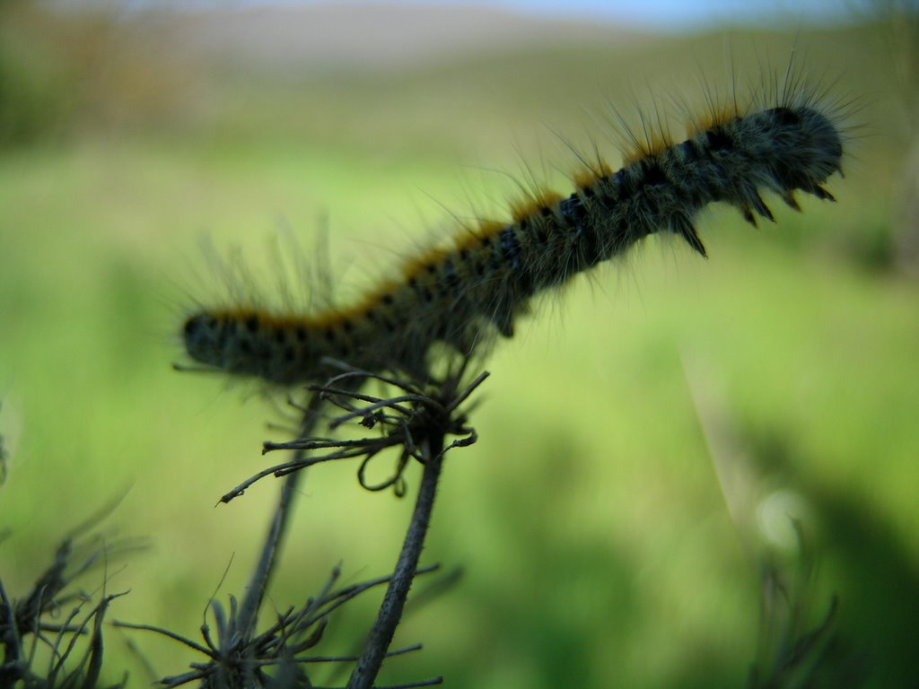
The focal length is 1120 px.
(1) What's the distance to the thin twig at (274, 533) from the camera position? Use a full sentence.
Solution: The thin twig at (274, 533) has a depth from the camera of 6.7 centimetres.
(2) How far apart, point to point, are the thin twig at (274, 533) and the caterpillar body segment at (537, 248)? Use a full sentence.
Solution: Between the thin twig at (274, 533) and the caterpillar body segment at (537, 248), the distance is 2.5 centimetres.
(3) If I'm looking through this camera, how far away is the caterpillar body segment at (537, 248)? Use a full sentence.
Solution: Looking through the camera, the caterpillar body segment at (537, 248) is about 7.5 centimetres away.
(4) What's the as-the-crow-flies distance from point (602, 229) to point (518, 251)? Use a full sentence.
Solution: The estimated distance from point (518, 251) to point (602, 229) is 0.7 centimetres.
(5) Let me know whether point (518, 251) is farther from the camera than 14 centimetres. (Y/N)
Solution: N
(6) How far away does point (602, 229) sit from the point where this was shot? Use a full sentence.
Solution: The camera is separated from point (602, 229) by 7.3 centimetres.
(7) How far is point (660, 224) from where the picture was taken? Use a full sentence.
Solution: Measured from the camera, point (660, 224) is 7.2 centimetres away.
